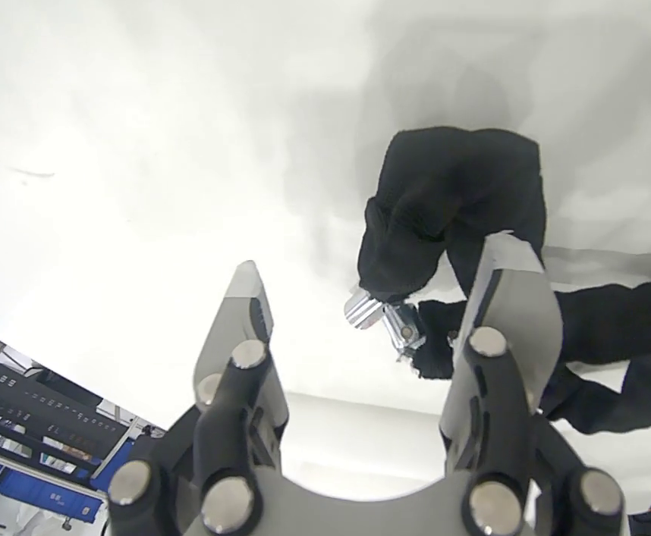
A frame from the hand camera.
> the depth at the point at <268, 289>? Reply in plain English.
Looking through the camera, the point at <268, 289> is about 195 millimetres away.
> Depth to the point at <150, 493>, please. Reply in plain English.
The distance from the camera to the point at <150, 493> is 73 millimetres.
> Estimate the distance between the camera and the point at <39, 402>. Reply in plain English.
The camera is separated from the point at <39, 402> by 2409 millimetres.
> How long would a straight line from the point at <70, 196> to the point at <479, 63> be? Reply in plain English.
A straight line from the point at <70, 196> to the point at <479, 63> would be 181 millimetres long.
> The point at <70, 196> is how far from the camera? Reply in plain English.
The depth at the point at <70, 196> is 173 millimetres.
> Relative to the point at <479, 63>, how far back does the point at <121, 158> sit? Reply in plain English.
Along the viewing axis, the point at <121, 158> lies beyond the point at <479, 63> by 55 millimetres.
